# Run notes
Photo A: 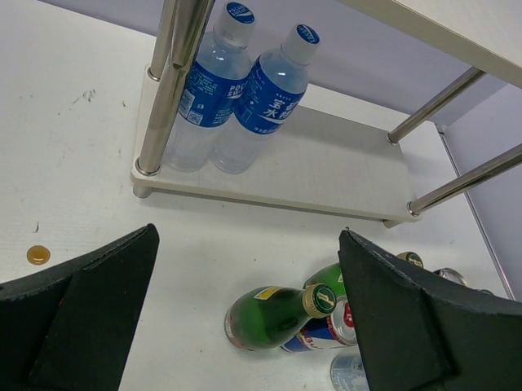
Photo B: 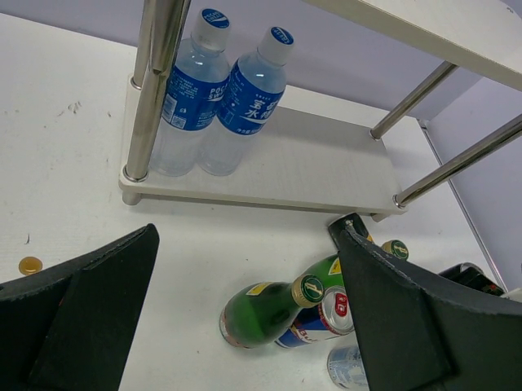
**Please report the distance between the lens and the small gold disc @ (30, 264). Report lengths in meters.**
0.362

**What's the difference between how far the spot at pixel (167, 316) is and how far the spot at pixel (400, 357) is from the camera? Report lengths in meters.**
0.313

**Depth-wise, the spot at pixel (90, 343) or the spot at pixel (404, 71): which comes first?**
spot at pixel (90, 343)

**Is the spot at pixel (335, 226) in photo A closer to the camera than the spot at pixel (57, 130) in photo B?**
no

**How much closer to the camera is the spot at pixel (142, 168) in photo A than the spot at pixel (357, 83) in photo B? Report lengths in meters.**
0.399

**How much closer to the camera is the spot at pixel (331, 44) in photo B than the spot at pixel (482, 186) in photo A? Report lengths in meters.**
0.172

